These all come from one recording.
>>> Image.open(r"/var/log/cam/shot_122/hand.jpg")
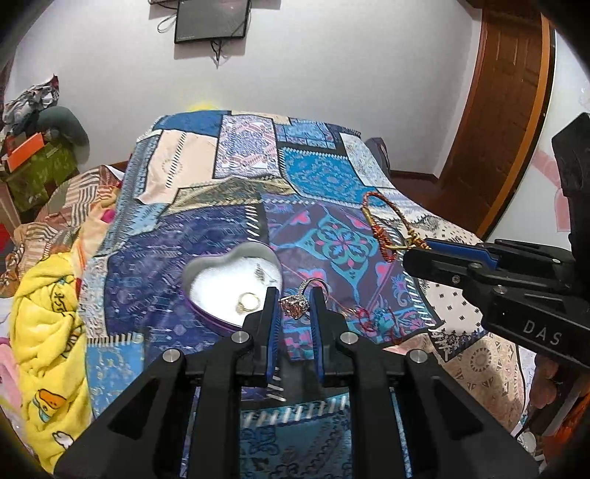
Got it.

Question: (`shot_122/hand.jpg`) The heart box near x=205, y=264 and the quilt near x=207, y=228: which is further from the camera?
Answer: quilt

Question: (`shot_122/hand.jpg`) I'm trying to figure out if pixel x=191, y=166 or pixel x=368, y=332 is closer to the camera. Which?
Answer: pixel x=368, y=332

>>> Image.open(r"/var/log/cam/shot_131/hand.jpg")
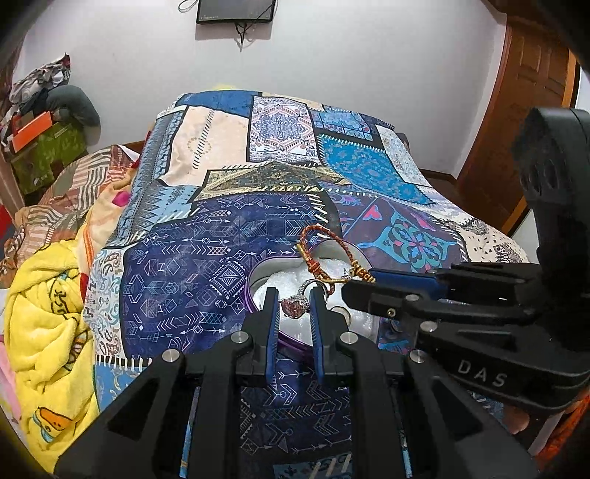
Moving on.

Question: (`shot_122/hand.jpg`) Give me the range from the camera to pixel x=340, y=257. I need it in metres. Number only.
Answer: 0.268

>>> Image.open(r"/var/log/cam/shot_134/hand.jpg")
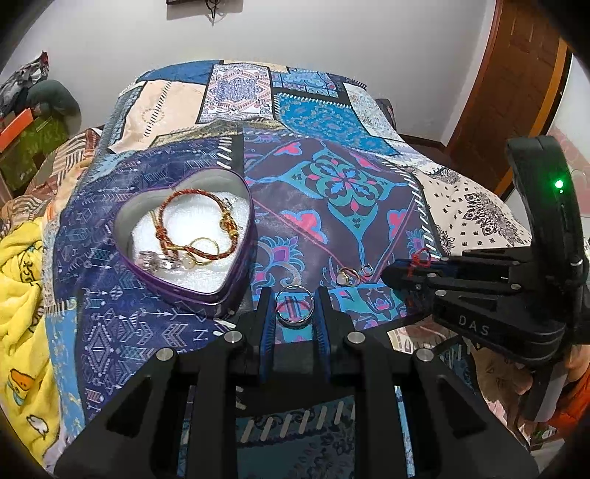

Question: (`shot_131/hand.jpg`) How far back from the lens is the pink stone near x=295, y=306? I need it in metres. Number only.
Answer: 0.134

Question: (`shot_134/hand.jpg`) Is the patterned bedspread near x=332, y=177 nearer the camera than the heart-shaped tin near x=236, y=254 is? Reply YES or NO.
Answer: NO

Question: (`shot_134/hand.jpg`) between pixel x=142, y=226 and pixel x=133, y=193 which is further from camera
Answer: pixel x=133, y=193

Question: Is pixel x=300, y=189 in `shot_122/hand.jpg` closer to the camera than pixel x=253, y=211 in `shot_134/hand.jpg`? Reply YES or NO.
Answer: NO

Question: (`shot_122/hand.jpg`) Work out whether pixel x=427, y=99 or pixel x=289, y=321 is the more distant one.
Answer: pixel x=427, y=99

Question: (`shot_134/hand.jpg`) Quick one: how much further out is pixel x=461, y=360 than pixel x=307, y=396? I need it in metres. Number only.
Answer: 0.022

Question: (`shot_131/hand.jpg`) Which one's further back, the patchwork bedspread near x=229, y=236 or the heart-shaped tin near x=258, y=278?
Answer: patchwork bedspread

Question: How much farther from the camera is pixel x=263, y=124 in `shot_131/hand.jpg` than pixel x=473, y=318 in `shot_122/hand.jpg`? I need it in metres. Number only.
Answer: 0.325

